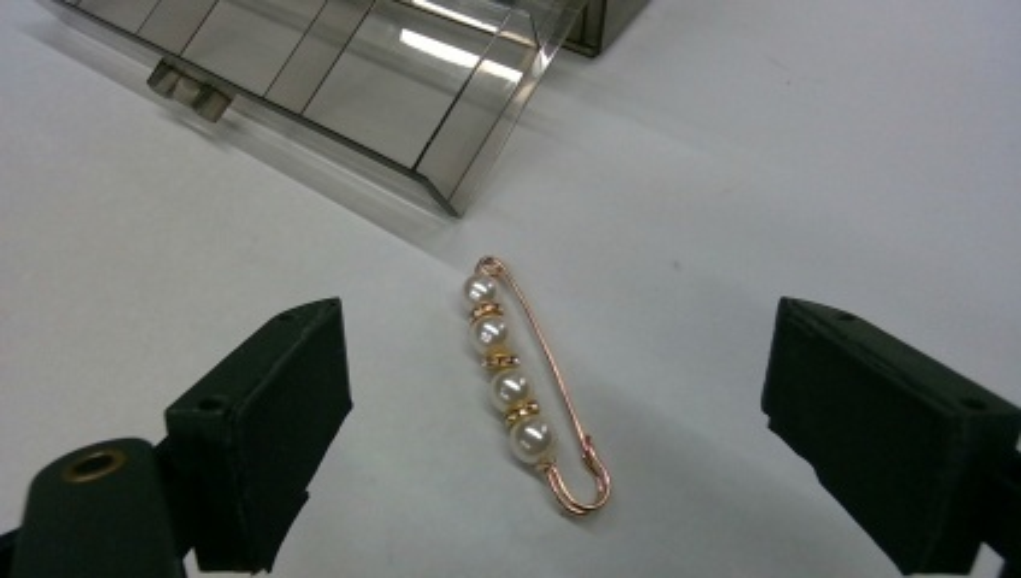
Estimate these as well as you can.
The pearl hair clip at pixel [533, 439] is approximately 2.0 centimeters in width.
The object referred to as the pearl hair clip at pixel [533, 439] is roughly 7.2 centimeters long.
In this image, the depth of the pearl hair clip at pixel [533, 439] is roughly 13.0 centimeters.
